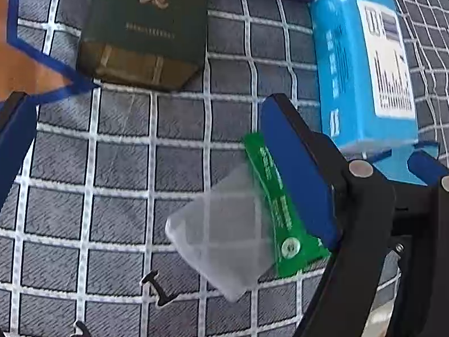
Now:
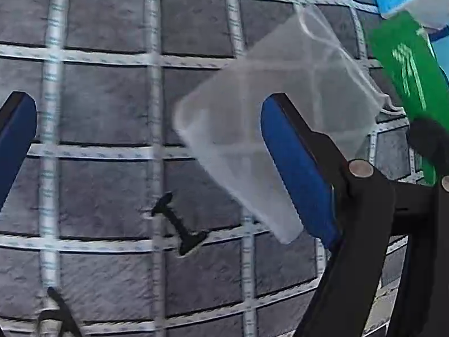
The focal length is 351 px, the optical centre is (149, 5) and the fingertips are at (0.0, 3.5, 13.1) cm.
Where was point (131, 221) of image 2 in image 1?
[130, 285]
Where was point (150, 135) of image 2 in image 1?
[145, 238]
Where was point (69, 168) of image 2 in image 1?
[94, 255]
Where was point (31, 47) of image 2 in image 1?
[74, 184]
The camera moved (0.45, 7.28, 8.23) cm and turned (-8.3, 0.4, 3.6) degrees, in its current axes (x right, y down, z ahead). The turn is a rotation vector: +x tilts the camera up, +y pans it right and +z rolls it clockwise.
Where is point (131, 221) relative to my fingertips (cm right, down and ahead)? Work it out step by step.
Match in image 1: (130, 285)
Lens distortion: too large to triangulate
Depth by eye ≈ 12.1 cm
Right of the camera ≈ -0.7 cm
Down from the camera ≈ 8.6 cm
From the fingertips = (right, down, depth) - fingertips = (-0.7, 8.6, 12.1) - (0.0, 3.5, 13.1) = (-0.7, 5.1, -1.0) cm
If I closed now, would that point be between the fingertips? no
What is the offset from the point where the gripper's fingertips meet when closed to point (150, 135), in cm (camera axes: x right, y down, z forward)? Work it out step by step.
Match in image 1: (145, 238)
Lens distortion: too large to triangulate
Depth by eye ≈ 13.8 cm
Right of the camera ≈ 0.0 cm
Down from the camera ≈ 5.3 cm
From the fingertips = (right, down, depth) - fingertips = (0.0, 5.3, 13.8) - (0.0, 3.5, 13.1) = (0.0, 1.8, 0.7) cm
If I closed now, would that point be between the fingertips? no
